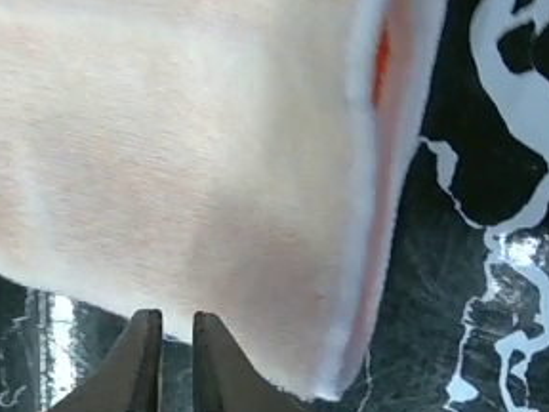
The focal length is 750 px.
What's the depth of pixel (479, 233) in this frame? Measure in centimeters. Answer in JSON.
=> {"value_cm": 16.9}
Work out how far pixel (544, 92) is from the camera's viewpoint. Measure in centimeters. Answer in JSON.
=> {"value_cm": 15.3}
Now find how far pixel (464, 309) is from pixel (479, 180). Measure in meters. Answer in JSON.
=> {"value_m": 0.032}
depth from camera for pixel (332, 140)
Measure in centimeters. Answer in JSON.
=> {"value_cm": 14.4}
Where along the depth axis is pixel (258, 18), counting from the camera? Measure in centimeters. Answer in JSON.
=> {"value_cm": 14.2}
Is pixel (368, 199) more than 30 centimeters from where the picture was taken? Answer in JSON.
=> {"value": false}
